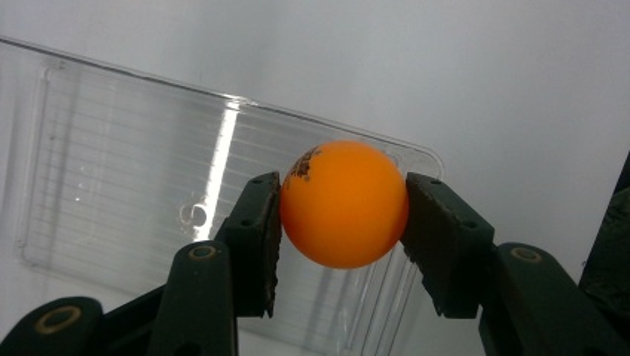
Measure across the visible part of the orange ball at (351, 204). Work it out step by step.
Real span ≈ 3.4 cm
Endpoints: (280, 204), (407, 204)
Span in pixels = 407 - 280 = 127 px
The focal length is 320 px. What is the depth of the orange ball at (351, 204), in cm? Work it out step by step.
Distance = focal length × real span / span in pixels = 320 × 3.4 / 127 = 8.6 cm
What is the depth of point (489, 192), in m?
0.205
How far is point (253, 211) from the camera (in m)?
0.074
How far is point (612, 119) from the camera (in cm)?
19.2
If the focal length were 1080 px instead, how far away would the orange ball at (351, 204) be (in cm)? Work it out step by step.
Distance = focal length × real span / span in pixels = 1080 × 3.4 / 127 = 28.9 cm
